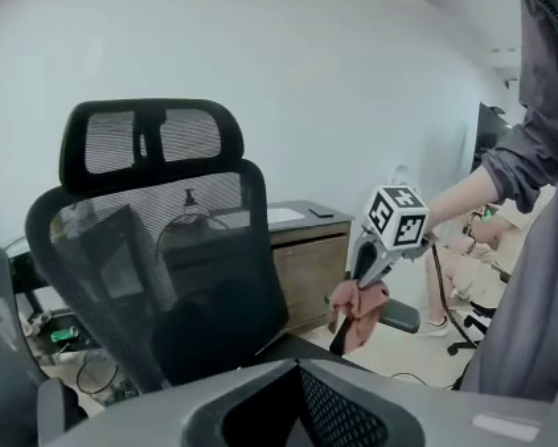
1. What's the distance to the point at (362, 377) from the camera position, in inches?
2.6 in
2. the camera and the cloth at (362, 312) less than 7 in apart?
Nope
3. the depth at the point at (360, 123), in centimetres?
126.6 cm
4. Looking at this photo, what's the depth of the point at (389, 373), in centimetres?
76.9 cm
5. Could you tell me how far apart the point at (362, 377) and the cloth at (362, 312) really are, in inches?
12.8 in
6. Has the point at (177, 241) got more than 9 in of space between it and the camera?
Yep
